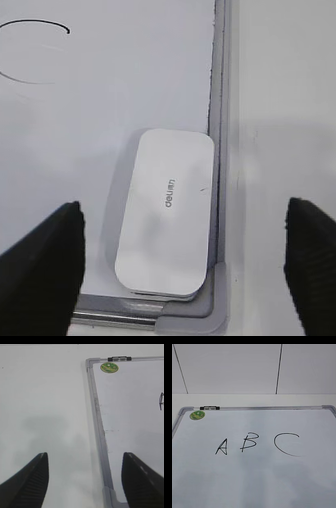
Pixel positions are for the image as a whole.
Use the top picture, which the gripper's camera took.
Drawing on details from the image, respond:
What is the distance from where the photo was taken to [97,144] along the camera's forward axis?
1.174 ft

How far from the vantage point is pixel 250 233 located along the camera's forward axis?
32.1cm

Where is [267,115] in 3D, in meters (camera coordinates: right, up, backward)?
(0.097, 0.051, -0.384)

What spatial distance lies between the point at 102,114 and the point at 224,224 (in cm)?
15.3

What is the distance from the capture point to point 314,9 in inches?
18.40

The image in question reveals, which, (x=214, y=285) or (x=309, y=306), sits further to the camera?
(x=214, y=285)

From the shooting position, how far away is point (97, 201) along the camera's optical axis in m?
0.328

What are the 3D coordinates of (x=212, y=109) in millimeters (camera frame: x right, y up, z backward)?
(43, 56, -381)

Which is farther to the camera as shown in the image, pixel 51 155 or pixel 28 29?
pixel 28 29

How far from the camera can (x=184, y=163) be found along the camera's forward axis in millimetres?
311

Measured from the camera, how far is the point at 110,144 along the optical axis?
358 millimetres

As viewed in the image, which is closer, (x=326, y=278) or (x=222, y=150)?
(x=326, y=278)

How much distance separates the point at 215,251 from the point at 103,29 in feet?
0.897

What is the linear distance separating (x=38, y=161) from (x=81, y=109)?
2.55 inches

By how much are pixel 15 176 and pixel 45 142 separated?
3.8 cm

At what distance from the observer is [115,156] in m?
0.351

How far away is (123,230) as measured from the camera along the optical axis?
281mm

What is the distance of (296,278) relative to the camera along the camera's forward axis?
112mm

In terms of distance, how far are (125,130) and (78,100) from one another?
0.058 m

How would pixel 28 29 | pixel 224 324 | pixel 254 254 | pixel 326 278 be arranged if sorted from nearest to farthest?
pixel 326 278
pixel 224 324
pixel 254 254
pixel 28 29

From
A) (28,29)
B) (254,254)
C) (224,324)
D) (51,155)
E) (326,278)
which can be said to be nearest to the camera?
(326,278)

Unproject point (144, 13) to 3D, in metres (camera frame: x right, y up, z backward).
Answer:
(-0.028, 0.176, -0.452)
